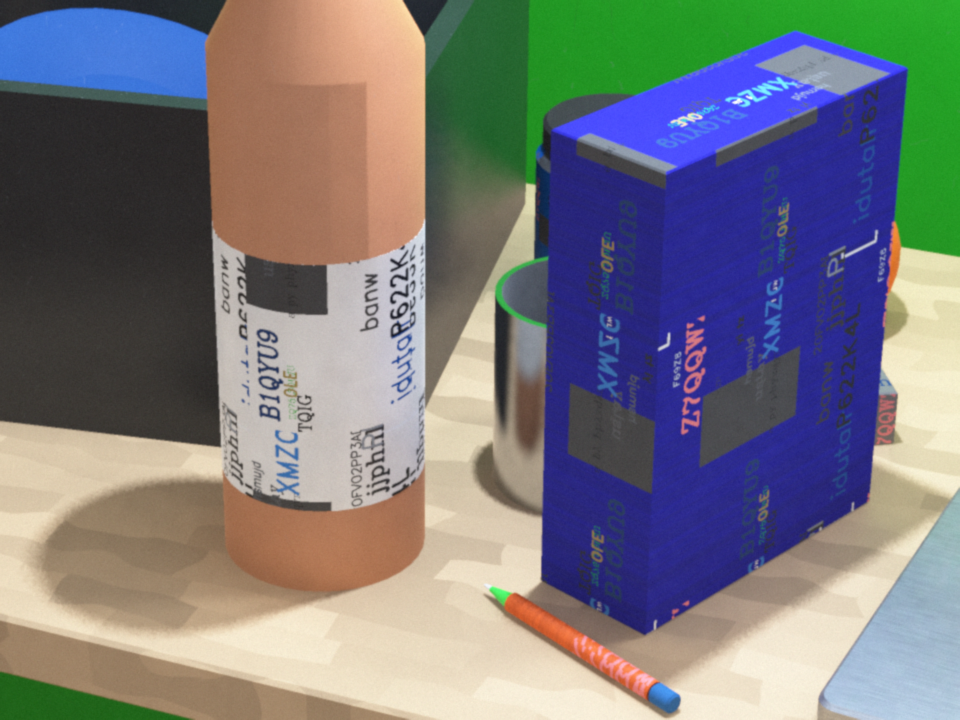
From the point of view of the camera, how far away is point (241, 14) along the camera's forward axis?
1.055 meters

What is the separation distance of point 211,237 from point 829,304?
27.9 centimetres

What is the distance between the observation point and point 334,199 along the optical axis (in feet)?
3.501

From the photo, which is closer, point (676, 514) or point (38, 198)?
point (676, 514)

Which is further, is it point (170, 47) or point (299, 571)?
point (170, 47)

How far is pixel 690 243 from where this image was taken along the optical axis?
1.052 meters

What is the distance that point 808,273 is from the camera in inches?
44.12

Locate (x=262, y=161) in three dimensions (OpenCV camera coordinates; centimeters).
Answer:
(-8.6, -7.8, 106.3)

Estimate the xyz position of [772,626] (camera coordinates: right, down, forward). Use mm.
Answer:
(123, 112, 1132)

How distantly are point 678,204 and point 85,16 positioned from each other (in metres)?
0.451

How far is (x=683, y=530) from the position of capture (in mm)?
1118

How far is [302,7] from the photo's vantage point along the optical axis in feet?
3.423

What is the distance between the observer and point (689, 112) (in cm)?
107.7

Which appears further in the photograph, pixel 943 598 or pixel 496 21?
pixel 496 21

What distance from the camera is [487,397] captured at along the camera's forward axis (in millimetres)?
1306

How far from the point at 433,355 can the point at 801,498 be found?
21.3cm

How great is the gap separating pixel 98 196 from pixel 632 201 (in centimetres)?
28.6
